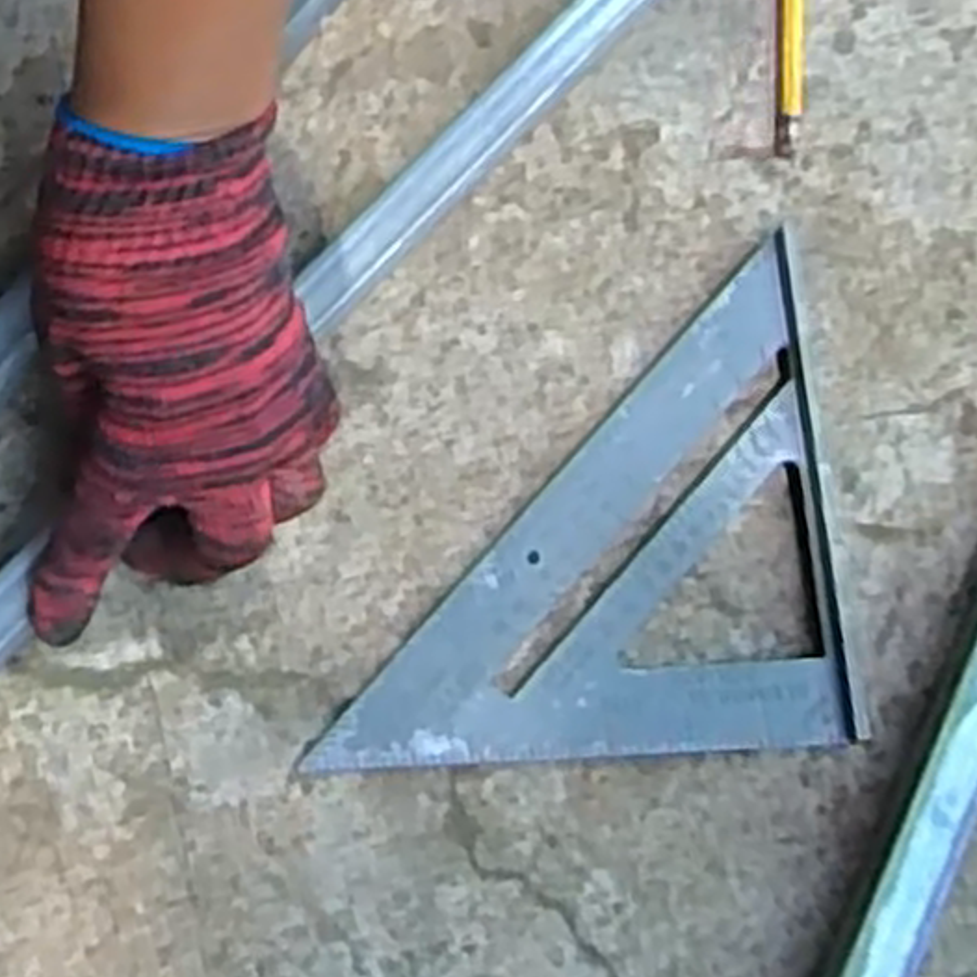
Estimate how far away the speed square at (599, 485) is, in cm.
48.3
